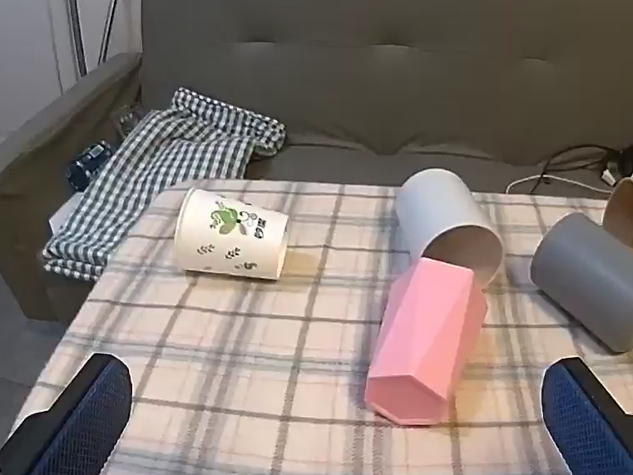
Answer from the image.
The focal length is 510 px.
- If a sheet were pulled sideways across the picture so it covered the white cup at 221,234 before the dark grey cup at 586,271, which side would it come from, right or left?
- left
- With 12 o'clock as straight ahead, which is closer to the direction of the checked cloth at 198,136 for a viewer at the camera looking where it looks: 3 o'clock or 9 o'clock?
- 9 o'clock
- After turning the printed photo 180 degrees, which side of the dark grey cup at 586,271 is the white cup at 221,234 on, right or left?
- right
